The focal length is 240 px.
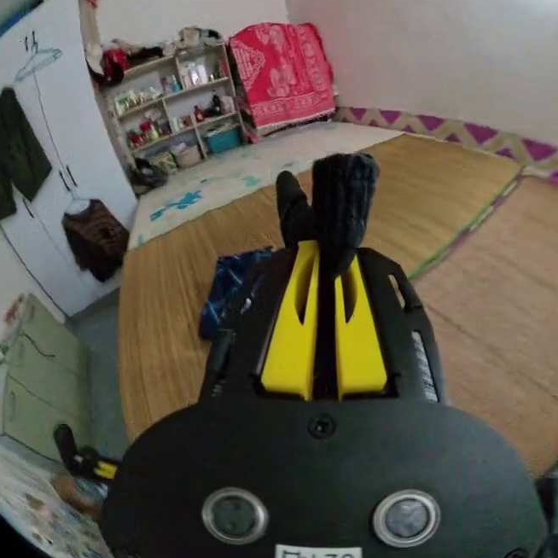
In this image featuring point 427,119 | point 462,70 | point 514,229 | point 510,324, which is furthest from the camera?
point 427,119

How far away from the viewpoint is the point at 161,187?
2.006 metres

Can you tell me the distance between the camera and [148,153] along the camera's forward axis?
7.143 ft

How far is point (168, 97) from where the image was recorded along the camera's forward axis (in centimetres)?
186.8

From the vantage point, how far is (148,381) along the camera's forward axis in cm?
62.2

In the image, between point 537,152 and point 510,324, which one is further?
point 537,152

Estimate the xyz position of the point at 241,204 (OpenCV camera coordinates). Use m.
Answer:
(-0.211, -0.387, 1.246)

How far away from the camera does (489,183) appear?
0.811m

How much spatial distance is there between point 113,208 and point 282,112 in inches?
72.08

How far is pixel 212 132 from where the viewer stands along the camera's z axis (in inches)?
89.62

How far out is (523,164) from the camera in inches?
33.40

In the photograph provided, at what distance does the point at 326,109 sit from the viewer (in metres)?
2.123

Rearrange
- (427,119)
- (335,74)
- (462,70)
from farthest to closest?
1. (335,74)
2. (427,119)
3. (462,70)

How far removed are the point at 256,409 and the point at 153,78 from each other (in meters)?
2.984

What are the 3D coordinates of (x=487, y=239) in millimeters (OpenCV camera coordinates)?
(712, -113, 617)

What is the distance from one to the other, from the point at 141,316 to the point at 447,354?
0.951 metres

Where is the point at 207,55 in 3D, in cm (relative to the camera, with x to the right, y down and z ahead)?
(-90.8, -227.5, 182.5)

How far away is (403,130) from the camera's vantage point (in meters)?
1.644

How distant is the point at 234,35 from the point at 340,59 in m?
1.193

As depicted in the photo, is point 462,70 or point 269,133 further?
point 269,133

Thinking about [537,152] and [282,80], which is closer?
[537,152]

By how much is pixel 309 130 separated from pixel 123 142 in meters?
1.896

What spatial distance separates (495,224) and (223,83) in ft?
9.036
